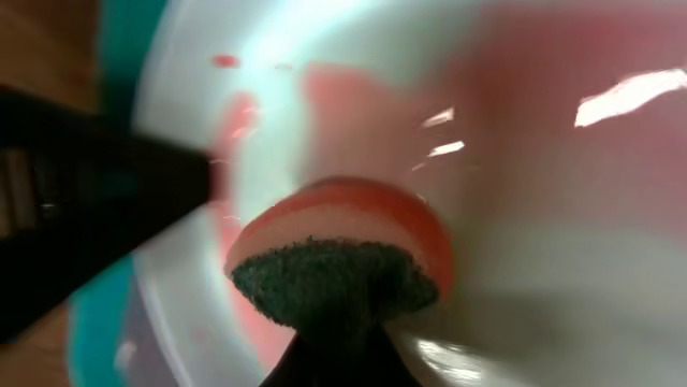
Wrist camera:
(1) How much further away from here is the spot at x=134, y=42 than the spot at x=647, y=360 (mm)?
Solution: 32 mm
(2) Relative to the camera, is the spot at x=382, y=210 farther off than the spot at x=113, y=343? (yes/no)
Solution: no
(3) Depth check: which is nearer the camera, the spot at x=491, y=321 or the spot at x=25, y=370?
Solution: the spot at x=491, y=321
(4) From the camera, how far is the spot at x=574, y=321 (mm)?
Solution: 79 mm
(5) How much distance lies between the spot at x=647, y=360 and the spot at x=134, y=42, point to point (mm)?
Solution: 156 mm
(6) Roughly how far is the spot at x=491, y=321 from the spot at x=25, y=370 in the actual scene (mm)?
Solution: 285 mm
